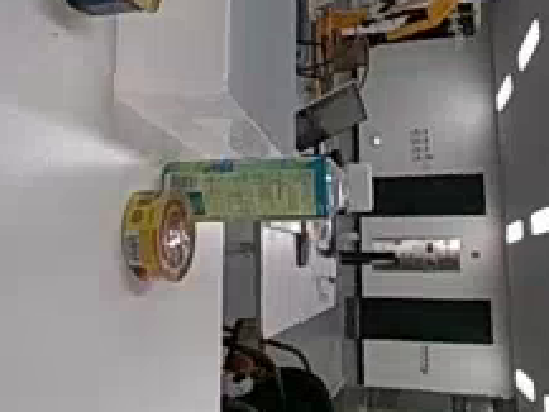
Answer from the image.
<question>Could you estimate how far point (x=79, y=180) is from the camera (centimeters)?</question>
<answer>35.2cm</answer>
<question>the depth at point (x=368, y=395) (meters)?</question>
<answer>8.477m</answer>
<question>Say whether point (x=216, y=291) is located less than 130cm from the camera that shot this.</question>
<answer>Yes</answer>
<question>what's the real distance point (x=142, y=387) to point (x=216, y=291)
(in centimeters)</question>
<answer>18.5cm</answer>
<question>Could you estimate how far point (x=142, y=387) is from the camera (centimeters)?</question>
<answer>43.7cm</answer>
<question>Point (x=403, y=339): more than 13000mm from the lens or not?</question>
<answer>No</answer>
